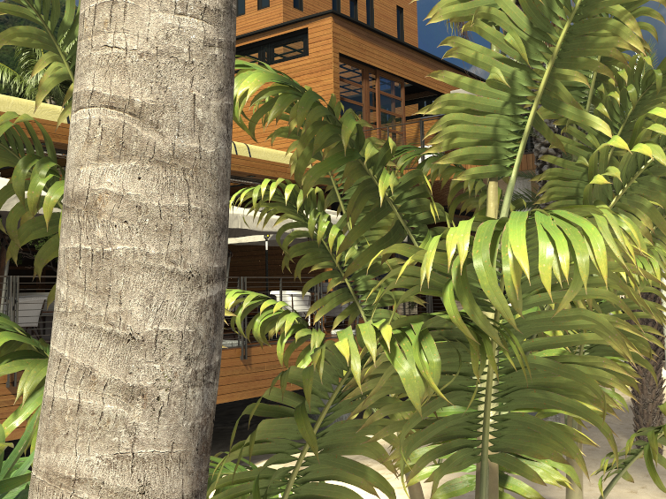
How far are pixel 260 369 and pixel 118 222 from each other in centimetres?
980

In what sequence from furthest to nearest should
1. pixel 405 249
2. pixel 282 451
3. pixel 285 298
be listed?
pixel 285 298
pixel 282 451
pixel 405 249

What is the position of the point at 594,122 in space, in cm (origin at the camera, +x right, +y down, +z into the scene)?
(119, -58, 353)

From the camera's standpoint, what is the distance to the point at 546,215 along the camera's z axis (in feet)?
6.70

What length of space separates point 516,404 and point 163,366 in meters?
1.69

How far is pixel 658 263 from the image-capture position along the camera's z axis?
14.9ft

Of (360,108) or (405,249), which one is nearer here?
(405,249)

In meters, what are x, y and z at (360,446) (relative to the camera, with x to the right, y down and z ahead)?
(0.12, 0.83, 3.35)

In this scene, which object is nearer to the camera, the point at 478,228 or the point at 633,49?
the point at 478,228

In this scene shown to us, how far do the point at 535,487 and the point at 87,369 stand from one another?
9.48 meters

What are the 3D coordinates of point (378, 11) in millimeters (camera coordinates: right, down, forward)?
(2062, -10695, 34575)

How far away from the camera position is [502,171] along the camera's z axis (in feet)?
11.2

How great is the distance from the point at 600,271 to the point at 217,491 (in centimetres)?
319

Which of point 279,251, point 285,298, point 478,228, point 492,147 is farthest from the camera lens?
point 279,251

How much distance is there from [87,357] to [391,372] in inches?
51.8

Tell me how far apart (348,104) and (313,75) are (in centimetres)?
109

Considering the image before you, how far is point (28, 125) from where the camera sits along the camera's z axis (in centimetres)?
298

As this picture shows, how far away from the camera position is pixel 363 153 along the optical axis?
5.43 m

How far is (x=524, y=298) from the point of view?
2705 mm

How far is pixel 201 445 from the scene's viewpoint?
6.09ft

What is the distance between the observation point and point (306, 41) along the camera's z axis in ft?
59.6

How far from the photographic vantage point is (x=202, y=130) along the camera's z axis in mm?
1817

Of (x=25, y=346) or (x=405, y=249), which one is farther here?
(x=25, y=346)
